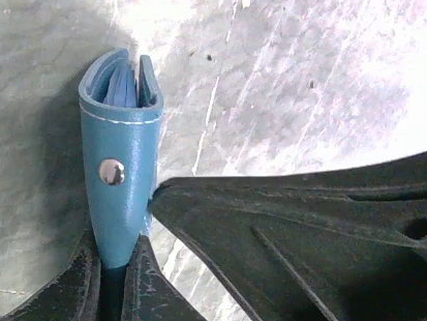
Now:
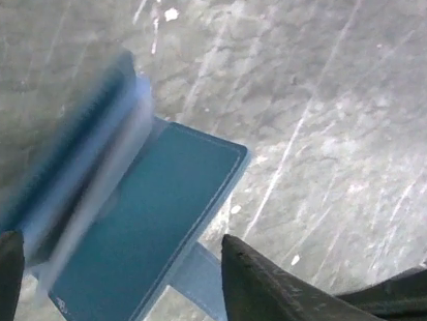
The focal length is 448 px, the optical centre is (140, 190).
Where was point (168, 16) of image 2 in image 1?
[244, 2]
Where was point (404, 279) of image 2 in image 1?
moved
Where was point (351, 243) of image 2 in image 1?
hidden
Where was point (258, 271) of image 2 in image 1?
on the gripper
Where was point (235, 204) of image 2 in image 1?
hidden
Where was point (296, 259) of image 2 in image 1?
hidden
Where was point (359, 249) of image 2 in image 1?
hidden
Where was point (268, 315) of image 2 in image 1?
on the gripper
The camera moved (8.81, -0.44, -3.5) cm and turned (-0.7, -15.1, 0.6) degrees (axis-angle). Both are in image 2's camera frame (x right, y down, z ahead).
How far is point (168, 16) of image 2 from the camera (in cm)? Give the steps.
In image 1: (244, 2)
Lens distortion: small
Without the rotation = (244, 2) rotated by (0.7, 15.1, -0.6) degrees = (379, -26)
Disparity in x = 379 − 168 = 211 px
Pixels from centre = 379 − 140 = 239 px
Depth = (focal length × move right − pixels from centre × move ahead) ÷ disparity = (448 × 8.81 − 239 × (-3.5)) ÷ 211 = (3946.88 − (-836.5)) ÷ 211 = 4783.38 ÷ 211 = 22.7 cm
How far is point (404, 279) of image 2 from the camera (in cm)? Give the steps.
In image 1: it moved, so can't triangulate
Estimated depth ≈ 15.1 cm
